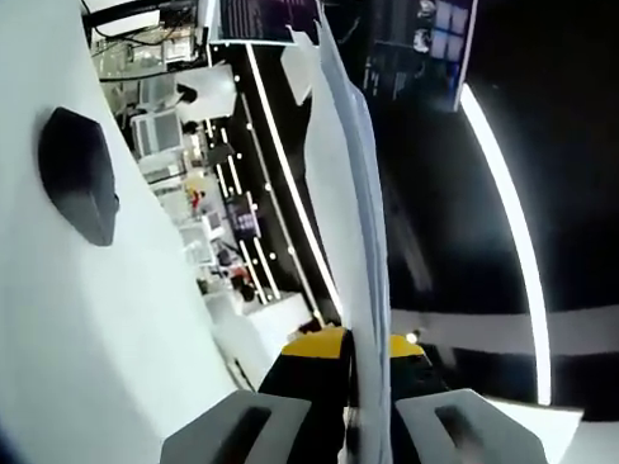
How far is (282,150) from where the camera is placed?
441.3 centimetres

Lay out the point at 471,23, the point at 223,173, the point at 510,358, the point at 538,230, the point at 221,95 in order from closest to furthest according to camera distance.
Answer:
the point at 471,23 → the point at 538,230 → the point at 510,358 → the point at 221,95 → the point at 223,173

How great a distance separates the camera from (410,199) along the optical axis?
2.702m

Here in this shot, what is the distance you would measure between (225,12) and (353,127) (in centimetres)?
41.9

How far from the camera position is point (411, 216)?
2.757 metres

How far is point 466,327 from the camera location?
2406 millimetres

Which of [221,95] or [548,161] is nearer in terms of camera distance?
[548,161]

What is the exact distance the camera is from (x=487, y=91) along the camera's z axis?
154.2 centimetres

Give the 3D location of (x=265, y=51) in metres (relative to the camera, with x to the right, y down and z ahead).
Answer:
(-0.923, -3.260, 4.056)

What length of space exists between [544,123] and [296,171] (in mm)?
3689

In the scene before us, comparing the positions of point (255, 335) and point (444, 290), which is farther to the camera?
point (444, 290)

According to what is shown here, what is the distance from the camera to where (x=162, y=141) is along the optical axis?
7.825 ft

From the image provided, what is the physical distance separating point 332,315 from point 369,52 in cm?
529.0

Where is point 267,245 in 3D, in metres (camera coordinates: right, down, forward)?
(-1.050, 0.335, 6.551)

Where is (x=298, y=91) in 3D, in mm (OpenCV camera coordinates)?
(-184, -1813, 3153)

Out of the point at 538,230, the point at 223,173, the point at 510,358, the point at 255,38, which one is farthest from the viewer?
the point at 223,173

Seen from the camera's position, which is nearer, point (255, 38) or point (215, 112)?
point (255, 38)

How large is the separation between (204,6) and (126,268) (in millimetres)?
308

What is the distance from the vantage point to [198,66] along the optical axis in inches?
212.93

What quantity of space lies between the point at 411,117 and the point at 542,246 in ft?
5.720

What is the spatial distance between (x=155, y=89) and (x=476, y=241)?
3.954 metres

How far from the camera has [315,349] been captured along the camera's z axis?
90 mm

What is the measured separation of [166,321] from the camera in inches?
12.09
